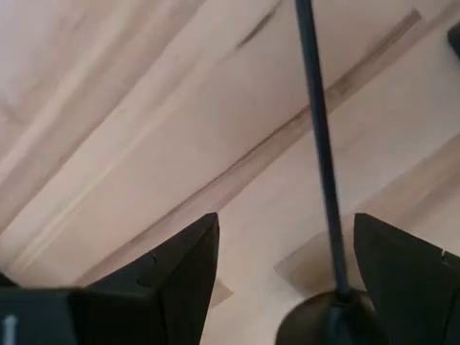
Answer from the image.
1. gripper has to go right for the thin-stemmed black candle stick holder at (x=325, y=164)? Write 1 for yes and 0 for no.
1
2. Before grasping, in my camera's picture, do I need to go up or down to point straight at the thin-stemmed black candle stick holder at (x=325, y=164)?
Up
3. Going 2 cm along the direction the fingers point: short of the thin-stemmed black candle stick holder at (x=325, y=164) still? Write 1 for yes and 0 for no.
1
